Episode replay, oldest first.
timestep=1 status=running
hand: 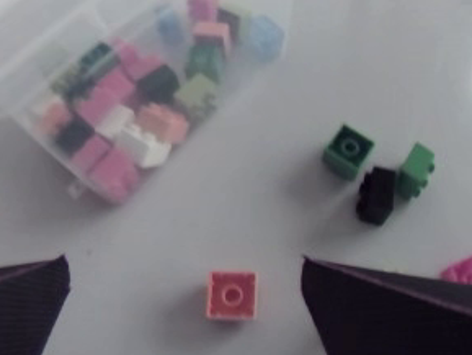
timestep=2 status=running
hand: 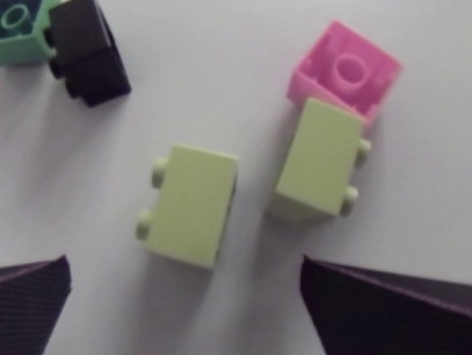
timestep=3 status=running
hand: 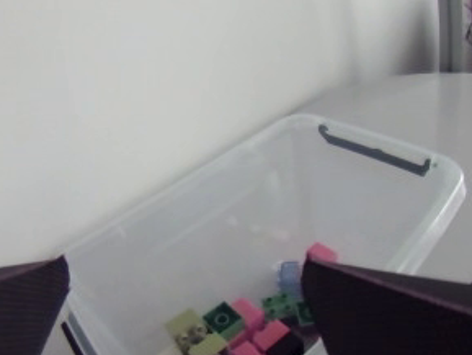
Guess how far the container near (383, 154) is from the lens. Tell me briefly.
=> Its depth is about 31.2 centimeters.
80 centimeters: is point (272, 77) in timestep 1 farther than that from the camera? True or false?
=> False.
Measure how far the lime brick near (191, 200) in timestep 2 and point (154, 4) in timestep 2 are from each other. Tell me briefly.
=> Around 10.5 centimeters, point to point.
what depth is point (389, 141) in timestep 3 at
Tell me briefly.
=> 30.3 centimeters.
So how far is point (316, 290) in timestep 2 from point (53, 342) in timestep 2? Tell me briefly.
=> That's roughly 9.4 centimeters.
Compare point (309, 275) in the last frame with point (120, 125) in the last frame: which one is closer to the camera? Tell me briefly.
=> The nearer one is point (309, 275) in the last frame.
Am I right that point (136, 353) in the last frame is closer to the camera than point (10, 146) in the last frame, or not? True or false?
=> True.
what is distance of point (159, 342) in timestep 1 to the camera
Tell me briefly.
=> Maybe 23.9 centimeters.
